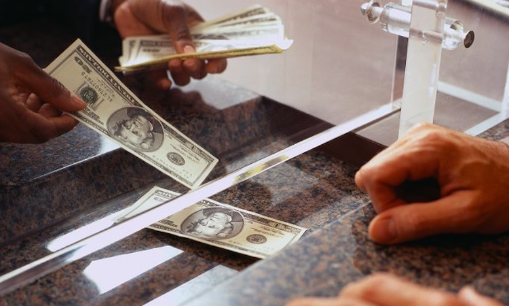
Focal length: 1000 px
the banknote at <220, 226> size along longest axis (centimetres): 14.3
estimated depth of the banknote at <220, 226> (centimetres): 84.7
